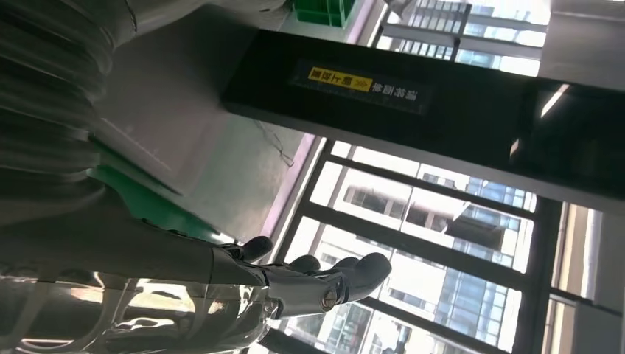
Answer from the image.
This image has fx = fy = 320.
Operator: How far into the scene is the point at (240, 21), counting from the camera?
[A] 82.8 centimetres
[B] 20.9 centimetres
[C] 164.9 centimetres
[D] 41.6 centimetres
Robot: [D] 41.6 centimetres
